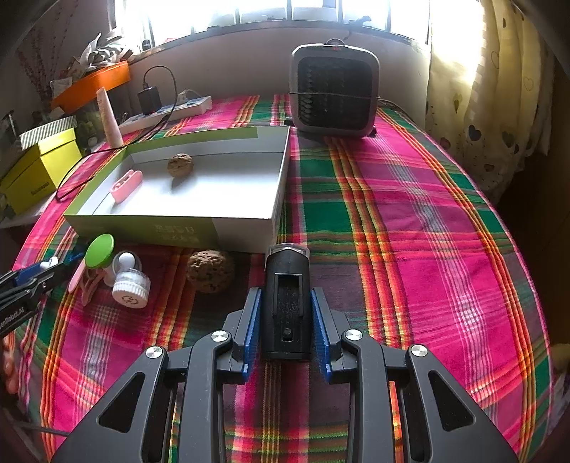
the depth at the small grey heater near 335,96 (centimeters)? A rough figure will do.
23 cm
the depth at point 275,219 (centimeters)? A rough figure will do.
15 cm
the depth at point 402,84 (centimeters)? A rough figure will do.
44 cm
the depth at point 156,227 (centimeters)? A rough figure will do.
14 cm
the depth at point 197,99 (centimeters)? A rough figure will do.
41 cm
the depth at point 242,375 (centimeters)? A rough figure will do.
6 cm
